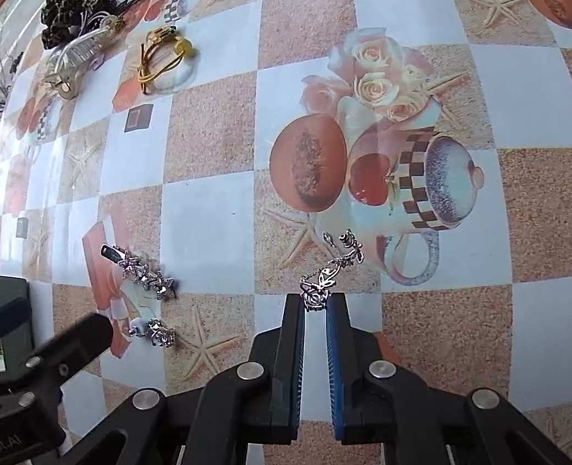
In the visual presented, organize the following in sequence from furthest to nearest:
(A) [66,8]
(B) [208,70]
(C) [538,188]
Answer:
(A) [66,8] → (B) [208,70] → (C) [538,188]

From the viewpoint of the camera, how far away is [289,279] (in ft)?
0.56

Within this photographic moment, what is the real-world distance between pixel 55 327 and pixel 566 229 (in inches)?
14.10

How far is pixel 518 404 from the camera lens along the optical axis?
0.399 feet

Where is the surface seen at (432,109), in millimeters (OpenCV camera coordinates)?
(74, -63, 154)

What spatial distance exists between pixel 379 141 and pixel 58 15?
0.36m

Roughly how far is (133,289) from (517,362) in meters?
0.22

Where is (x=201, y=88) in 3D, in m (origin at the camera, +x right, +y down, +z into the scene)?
(-0.058, -0.095, 0.205)

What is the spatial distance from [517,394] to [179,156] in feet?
0.77

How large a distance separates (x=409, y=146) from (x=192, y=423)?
15.0cm

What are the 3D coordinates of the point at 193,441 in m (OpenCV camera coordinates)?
(-0.020, 0.043, 0.058)

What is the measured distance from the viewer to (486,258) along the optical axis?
0.452 feet

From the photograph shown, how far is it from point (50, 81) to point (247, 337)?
294 millimetres

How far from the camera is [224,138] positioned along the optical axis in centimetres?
19.3

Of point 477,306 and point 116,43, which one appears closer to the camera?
point 477,306

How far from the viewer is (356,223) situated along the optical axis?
0.530 feet

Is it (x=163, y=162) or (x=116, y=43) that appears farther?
(x=116, y=43)

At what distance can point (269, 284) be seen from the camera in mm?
172

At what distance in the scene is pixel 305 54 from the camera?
0.601 feet

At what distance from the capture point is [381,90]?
165mm

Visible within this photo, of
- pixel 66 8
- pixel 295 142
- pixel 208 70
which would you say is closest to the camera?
pixel 295 142

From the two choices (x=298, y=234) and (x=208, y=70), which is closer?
(x=298, y=234)

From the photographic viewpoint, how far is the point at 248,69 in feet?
0.64
